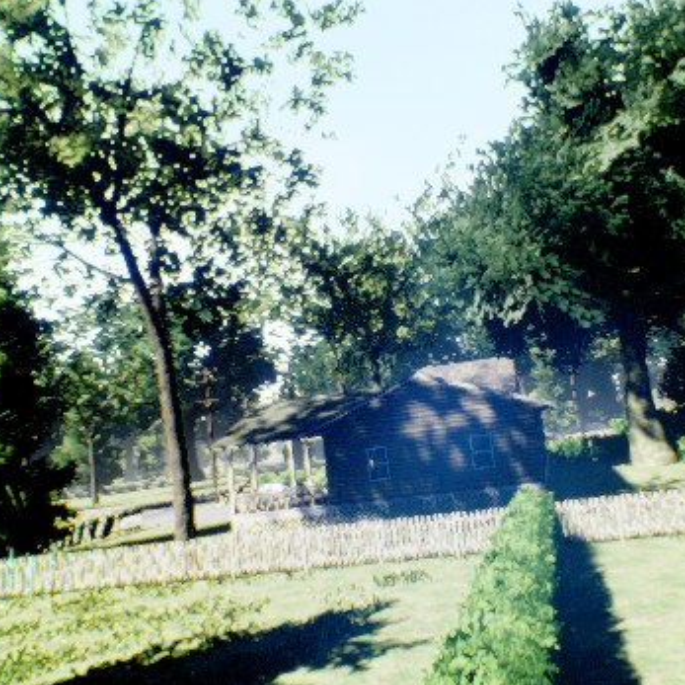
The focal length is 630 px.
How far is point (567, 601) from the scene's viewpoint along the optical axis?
13050 mm

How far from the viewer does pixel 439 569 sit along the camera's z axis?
59.4 feet

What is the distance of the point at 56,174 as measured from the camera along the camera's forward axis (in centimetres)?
2247

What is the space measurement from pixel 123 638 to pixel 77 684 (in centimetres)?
302

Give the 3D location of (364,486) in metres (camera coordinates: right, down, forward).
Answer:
(1.26, 6.89, 30.14)

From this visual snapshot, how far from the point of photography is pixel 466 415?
28.9m

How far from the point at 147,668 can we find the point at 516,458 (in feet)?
61.3

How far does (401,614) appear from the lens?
14178mm

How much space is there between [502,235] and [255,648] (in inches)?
1073

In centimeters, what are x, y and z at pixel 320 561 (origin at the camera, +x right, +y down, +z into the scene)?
(-53, 710, 2069)

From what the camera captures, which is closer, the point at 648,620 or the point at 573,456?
the point at 648,620

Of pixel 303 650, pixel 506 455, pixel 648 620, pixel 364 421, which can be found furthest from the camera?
pixel 364 421

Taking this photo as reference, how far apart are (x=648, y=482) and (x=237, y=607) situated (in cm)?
2223

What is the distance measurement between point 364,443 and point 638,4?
26.1 meters

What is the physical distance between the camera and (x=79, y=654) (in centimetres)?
1547

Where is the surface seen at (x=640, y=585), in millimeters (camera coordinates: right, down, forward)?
(6733, 5491, 13253)

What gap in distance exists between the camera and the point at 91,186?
77.5 feet

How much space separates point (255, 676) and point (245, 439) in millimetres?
20705

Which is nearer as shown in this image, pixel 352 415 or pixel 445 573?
pixel 445 573

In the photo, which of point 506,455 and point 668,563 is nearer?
point 668,563

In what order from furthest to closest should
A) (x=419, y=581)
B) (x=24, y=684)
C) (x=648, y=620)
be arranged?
(x=419, y=581) > (x=24, y=684) > (x=648, y=620)

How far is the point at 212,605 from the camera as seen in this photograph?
1830cm

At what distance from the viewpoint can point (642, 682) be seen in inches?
340
